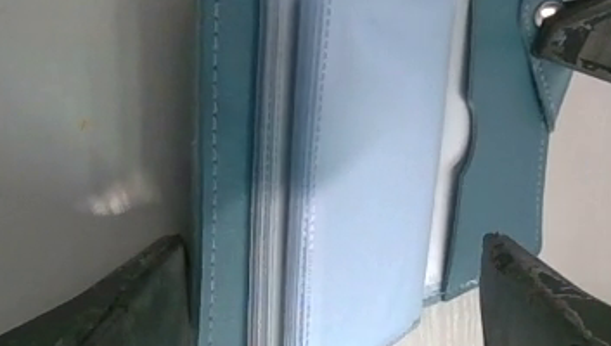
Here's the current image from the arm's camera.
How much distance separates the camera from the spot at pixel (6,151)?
121mm
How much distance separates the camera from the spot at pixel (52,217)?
130mm
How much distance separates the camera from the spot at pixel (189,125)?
147mm
